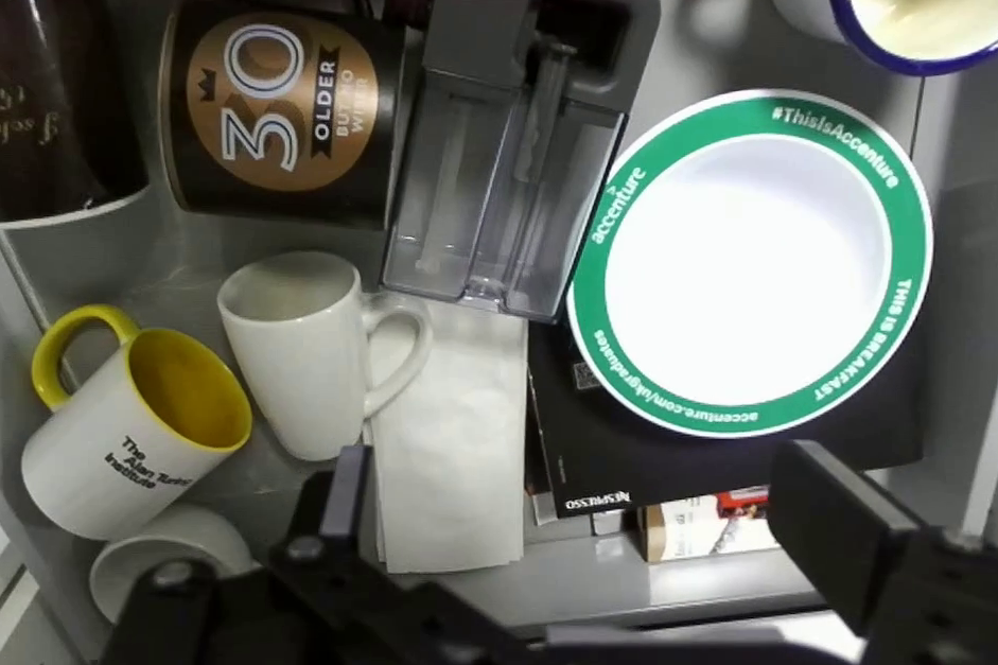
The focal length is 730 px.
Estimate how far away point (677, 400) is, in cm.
36.9
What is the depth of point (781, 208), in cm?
34.9
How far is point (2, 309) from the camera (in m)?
0.40
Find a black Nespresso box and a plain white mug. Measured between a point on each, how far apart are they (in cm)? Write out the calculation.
Black Nespresso box: at (623, 462), depth ≈ 42.3 cm
Plain white mug: at (189, 535), depth ≈ 43.6 cm
Offset in the image plane ≈ 26.1 cm
Depth offset = 43.6 − 42.3 = 1.3 cm
Straight-line distance = √(offset in the image plane² + depth offset²) = √(26.1² + 1.3²) = 26.1 cm
